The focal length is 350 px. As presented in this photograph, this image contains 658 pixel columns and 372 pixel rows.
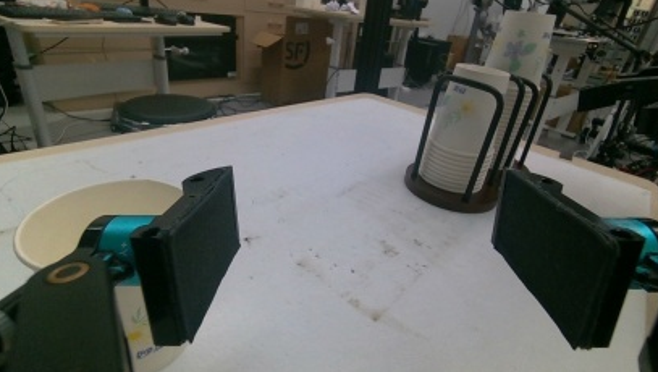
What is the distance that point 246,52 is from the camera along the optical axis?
2775 mm

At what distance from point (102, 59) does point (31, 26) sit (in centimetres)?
67.5

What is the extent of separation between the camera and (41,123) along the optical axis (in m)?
1.46

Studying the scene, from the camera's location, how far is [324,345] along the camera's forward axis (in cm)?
20.8

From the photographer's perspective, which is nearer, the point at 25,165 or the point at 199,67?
the point at 25,165

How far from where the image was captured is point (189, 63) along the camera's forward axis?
8.359 ft

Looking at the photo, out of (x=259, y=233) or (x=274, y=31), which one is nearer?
(x=259, y=233)

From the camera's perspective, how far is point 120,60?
1787 mm

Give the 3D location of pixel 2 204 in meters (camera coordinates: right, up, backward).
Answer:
(-0.269, -0.015, -0.292)

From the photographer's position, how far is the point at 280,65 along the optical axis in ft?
8.45

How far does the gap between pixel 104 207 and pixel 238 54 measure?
2820 mm

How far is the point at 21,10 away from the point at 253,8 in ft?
5.53

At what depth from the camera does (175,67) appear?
8.168 feet

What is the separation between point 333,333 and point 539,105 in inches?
15.41

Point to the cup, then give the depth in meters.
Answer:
(68,222), 0.170 meters

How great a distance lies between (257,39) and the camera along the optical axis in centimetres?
264.4

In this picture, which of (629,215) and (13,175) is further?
(629,215)

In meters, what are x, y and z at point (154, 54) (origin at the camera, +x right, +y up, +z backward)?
(-0.883, 0.668, -1.776)
